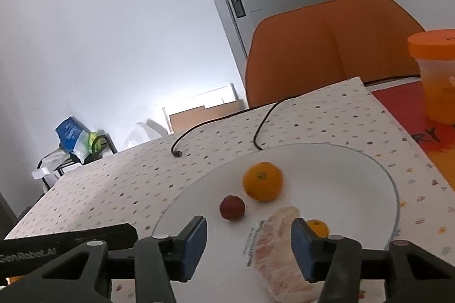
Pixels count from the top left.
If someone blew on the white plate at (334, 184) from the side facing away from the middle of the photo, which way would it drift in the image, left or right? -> Left
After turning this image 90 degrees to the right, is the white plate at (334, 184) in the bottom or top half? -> Bottom
